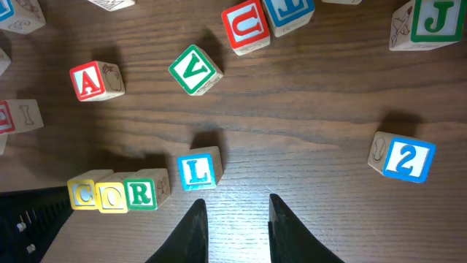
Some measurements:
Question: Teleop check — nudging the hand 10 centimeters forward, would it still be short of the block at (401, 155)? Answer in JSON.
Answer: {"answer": false}

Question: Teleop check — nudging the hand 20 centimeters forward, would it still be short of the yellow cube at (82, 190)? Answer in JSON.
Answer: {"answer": false}

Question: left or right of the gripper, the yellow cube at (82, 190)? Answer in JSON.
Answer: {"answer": "left"}

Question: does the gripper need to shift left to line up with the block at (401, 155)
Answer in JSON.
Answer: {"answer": false}

